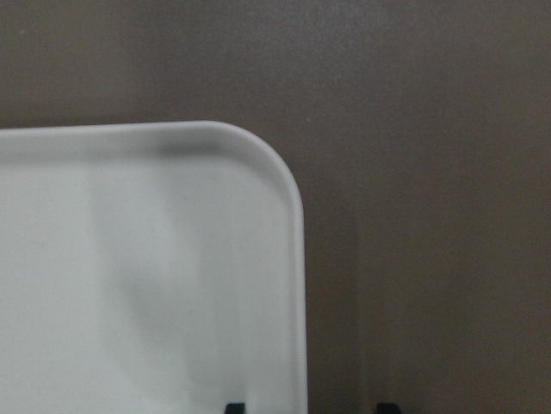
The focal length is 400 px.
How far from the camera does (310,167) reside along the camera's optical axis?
147 millimetres

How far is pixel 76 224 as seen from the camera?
15.0 cm

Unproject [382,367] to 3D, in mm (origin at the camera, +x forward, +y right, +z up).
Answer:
(148, 39, -60)

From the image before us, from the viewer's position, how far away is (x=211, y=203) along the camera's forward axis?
14.7 centimetres

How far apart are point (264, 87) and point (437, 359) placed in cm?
11.8

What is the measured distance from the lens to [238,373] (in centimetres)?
14.9

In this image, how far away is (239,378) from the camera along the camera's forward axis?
149mm

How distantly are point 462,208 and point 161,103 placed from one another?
0.118 metres

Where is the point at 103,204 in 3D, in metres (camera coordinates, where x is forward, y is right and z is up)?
(0.150, -0.065, 0.000)

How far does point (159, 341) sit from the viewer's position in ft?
0.491

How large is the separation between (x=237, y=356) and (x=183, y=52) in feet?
0.379

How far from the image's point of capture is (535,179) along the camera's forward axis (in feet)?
0.465

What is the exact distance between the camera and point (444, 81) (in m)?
0.143

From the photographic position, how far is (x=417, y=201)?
145 mm

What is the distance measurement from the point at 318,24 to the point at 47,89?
106 mm

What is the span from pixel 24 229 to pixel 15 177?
0.020 meters

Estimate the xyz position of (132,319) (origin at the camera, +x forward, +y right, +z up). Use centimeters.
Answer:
(15.0, -5.4, -4.3)

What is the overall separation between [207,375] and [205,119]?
0.096 meters
